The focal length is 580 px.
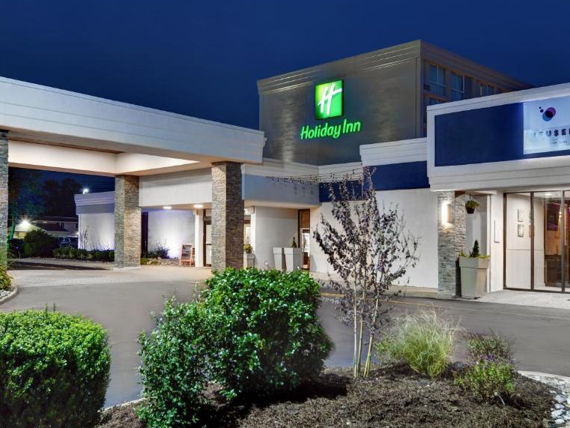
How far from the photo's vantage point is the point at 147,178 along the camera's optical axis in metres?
28.0

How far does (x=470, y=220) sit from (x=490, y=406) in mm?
13997

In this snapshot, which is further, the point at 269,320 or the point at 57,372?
the point at 269,320

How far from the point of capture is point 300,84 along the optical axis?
34002 millimetres

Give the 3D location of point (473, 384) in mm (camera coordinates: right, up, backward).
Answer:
(1756, -1581, -5509)

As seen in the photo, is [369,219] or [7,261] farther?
[7,261]

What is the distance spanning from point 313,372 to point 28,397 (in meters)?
2.83

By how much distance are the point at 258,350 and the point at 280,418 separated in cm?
62

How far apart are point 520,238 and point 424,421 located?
14940mm

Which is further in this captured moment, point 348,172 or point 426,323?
point 348,172

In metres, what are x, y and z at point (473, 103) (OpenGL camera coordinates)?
(5.51, 3.25, -17.18)

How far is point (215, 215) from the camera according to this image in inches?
924

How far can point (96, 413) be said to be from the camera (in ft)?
12.8

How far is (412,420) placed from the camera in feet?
16.2

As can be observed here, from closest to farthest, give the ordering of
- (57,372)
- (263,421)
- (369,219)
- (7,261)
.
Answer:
(57,372) < (263,421) < (369,219) < (7,261)

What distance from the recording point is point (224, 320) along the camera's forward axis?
5.13m

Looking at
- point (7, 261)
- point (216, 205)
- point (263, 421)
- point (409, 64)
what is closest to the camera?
point (263, 421)

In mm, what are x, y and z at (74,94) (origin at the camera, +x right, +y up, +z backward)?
(-6742, 3838, -18547)

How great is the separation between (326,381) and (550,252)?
14298 mm

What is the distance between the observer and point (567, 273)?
17.7 metres

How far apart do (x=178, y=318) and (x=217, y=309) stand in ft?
1.57

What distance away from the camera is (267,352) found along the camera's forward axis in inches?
207

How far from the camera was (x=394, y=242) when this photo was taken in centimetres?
674
